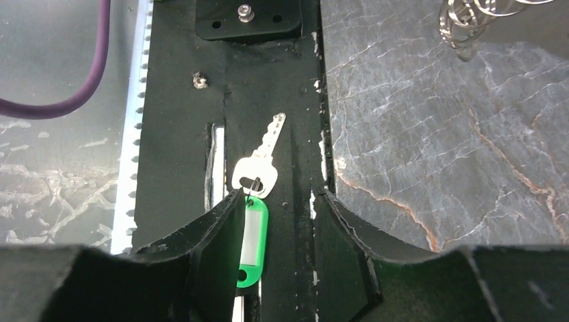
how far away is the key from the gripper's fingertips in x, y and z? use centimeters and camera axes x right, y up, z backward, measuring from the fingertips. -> (-1.5, 1.4, -2.0)
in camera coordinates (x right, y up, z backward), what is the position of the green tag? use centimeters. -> (-1.7, -5.3, -15.6)
